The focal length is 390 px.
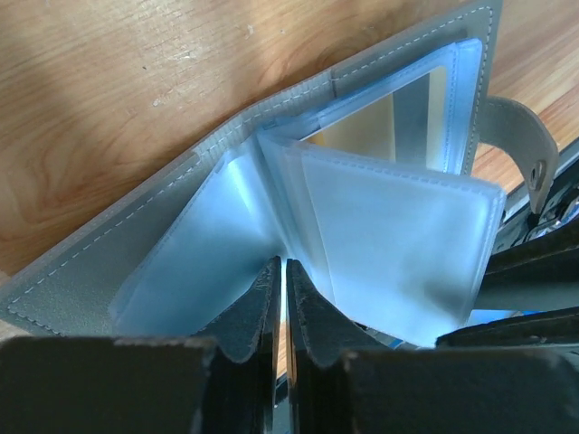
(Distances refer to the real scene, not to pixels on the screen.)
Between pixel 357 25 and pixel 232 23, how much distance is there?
4.1 cm

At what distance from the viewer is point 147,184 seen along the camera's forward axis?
0.099m

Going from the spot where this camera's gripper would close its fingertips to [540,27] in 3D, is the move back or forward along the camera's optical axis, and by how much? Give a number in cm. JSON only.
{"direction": "forward", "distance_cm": 2.7}

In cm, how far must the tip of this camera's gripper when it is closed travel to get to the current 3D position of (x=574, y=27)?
19.2

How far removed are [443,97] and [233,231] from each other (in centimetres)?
7.9

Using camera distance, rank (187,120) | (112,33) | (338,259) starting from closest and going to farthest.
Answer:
(112,33) → (187,120) → (338,259)

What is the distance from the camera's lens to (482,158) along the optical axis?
221 millimetres

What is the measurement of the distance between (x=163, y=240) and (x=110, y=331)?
0.035 metres

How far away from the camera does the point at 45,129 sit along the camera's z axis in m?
0.079

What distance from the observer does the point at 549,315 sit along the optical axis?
0.351 feet

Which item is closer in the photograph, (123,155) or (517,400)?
(517,400)

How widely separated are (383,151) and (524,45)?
10.8 cm

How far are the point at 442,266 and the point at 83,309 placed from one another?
9.9 centimetres

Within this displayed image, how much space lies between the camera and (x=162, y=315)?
4.69 inches

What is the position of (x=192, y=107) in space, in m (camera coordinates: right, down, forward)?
(-0.024, -0.027, 0.096)

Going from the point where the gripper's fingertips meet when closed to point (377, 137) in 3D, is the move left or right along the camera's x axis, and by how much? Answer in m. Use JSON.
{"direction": "right", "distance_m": 0.030}

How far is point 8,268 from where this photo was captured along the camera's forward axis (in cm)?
9.1

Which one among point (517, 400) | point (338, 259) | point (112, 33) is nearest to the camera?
point (517, 400)

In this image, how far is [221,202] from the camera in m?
0.114

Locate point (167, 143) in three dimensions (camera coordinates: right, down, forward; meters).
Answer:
(-0.030, -0.018, 0.098)

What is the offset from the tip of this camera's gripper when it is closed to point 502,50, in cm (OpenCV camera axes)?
(9.4, -9.0, 1.8)

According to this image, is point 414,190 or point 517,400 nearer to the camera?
point 517,400

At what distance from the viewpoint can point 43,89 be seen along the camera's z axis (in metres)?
0.075

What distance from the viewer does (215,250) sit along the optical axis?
0.398ft

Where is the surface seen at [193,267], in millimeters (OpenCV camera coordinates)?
(-29, 15, 119)

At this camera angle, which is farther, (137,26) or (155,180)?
(155,180)

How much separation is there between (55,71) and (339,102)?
0.229 ft
